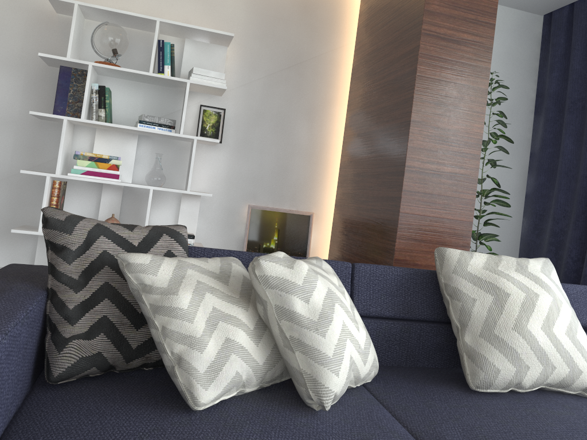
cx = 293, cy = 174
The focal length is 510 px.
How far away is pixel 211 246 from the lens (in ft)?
11.9

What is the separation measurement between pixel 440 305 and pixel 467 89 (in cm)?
154

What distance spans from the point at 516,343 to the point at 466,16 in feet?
6.51

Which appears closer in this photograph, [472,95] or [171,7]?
[472,95]

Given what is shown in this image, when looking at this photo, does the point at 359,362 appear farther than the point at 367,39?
No

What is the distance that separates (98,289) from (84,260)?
79 mm

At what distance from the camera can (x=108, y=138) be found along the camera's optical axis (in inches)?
135

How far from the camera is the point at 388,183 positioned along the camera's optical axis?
114 inches

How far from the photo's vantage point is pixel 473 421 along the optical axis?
4.00 feet

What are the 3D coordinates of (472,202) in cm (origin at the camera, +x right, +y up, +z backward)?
(100, -16, -284)

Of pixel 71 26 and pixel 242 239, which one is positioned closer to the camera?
pixel 71 26

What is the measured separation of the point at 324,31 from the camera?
3.85 metres

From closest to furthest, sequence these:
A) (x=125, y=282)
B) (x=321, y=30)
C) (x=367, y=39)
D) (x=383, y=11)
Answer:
(x=125, y=282)
(x=383, y=11)
(x=367, y=39)
(x=321, y=30)

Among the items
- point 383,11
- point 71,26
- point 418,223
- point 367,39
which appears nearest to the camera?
point 418,223

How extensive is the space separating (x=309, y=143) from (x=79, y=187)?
5.37ft

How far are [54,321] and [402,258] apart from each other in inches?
76.3

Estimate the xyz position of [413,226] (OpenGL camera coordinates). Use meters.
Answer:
(0.65, -0.28, -2.74)

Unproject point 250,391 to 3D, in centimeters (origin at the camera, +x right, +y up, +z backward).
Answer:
(-10, -50, -118)

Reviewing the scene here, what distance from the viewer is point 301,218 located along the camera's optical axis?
3.78m

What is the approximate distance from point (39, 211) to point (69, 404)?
8.55 ft

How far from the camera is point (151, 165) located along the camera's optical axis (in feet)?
11.5

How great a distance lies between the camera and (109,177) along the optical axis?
3.20 m

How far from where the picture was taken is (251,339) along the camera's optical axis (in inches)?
47.4
